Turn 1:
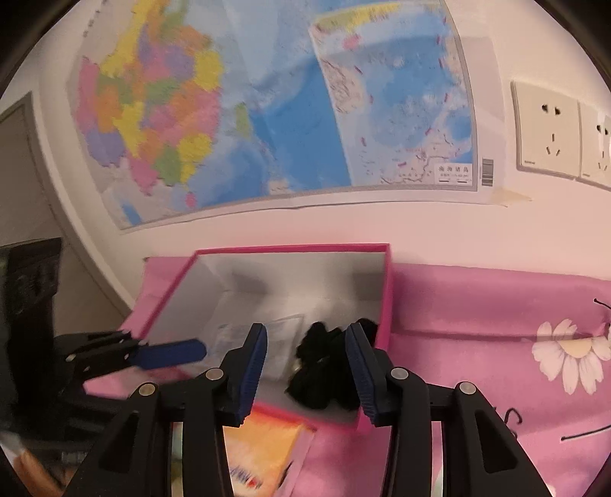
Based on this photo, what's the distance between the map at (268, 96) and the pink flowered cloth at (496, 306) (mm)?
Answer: 336 mm.
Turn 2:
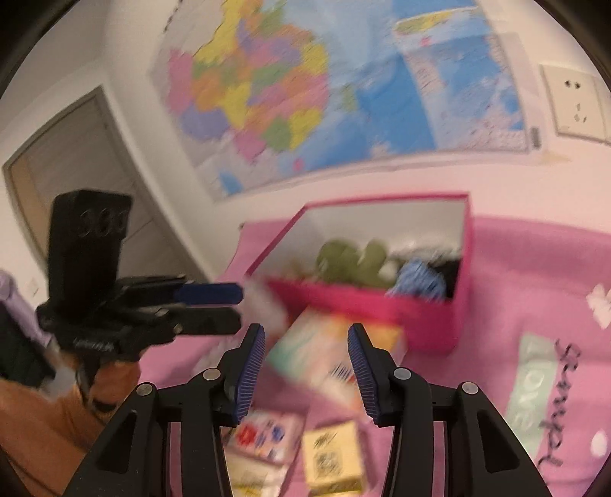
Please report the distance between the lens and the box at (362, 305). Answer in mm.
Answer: 218 mm.
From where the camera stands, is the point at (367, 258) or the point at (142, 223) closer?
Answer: The point at (367, 258).
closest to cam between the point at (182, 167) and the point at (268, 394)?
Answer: The point at (268, 394).
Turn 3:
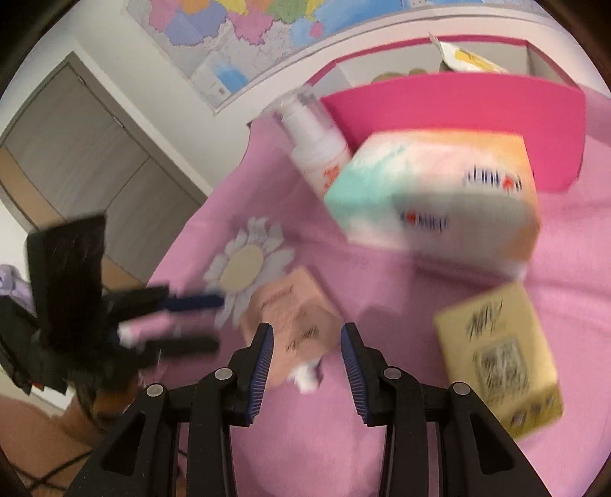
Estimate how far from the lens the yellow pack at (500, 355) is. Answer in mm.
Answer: 67 mm.
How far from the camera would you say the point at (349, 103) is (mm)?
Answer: 145 mm.
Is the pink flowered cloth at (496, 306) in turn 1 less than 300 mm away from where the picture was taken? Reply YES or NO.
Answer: YES.
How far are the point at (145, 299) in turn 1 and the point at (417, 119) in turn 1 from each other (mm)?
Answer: 623 mm.
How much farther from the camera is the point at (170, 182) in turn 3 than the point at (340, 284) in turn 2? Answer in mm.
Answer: 846 mm.
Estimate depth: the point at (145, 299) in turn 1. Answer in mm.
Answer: 476 mm.
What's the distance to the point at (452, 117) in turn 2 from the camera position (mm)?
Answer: 205 mm.
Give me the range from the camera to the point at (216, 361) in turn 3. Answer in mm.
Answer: 182 mm.
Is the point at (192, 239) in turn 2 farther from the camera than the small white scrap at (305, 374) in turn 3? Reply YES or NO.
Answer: YES.
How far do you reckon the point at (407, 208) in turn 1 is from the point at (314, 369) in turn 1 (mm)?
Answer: 188 mm.
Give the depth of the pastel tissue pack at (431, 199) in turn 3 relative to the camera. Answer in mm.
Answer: 95 mm.
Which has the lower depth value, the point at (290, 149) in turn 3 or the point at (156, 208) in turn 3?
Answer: The point at (290, 149) in turn 3.
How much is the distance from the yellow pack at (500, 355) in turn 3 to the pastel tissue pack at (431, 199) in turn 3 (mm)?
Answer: 76 mm.
